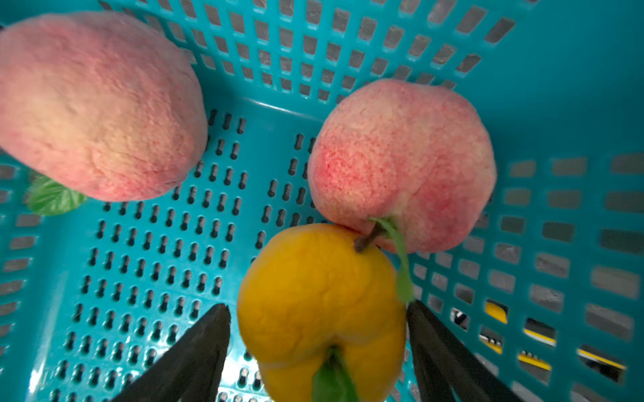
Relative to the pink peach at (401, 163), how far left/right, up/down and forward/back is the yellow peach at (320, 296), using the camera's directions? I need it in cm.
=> Left 2.7 centimetres / down 4.2 centimetres / forward 0.1 centimetres
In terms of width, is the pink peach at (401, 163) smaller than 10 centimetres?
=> Yes
